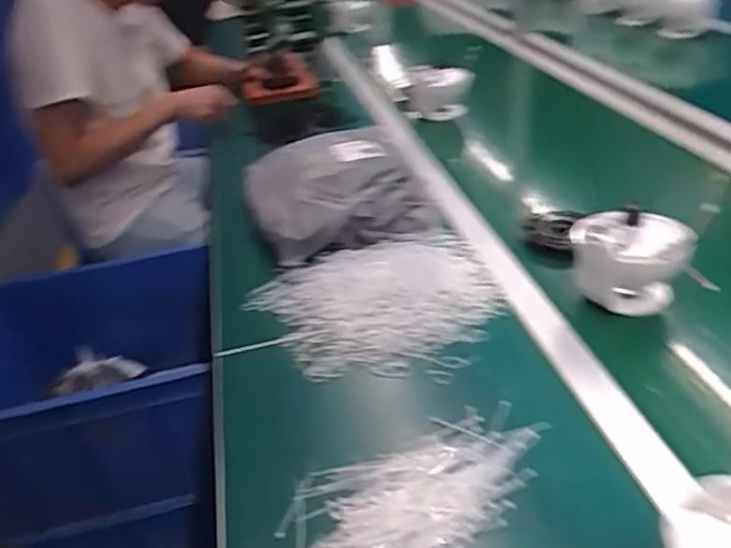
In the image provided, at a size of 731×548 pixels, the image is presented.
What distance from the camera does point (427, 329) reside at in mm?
716

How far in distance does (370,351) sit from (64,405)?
1.725ft

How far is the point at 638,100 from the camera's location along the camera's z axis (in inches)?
55.34

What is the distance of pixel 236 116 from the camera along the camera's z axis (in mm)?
1377

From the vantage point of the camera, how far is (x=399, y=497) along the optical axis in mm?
532

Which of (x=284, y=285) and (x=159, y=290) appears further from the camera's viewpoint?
(x=159, y=290)

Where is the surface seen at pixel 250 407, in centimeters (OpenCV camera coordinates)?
(-12.1, 13.9, 66.5)

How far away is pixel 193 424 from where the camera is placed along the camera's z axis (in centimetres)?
100.6

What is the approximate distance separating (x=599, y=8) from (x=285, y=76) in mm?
1180

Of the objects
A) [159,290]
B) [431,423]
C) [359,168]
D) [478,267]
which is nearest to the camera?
[431,423]

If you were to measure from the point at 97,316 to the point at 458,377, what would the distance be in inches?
39.72

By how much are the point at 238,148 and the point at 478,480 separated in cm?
104.0

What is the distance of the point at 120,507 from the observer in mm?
1072

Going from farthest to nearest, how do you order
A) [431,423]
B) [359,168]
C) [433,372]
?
[359,168]
[433,372]
[431,423]

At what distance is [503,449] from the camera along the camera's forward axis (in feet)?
1.862

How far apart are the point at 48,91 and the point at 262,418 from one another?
0.842 meters

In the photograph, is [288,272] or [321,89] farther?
[321,89]

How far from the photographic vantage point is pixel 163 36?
1.403 meters

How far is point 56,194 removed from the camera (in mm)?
1399

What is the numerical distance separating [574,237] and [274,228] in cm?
38.3

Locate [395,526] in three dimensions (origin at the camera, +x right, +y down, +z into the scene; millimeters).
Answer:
(24, 201, 506)

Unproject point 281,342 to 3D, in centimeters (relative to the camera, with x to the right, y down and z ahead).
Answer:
(-9.5, 7.8, 72.5)

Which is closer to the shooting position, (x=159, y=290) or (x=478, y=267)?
(x=478, y=267)
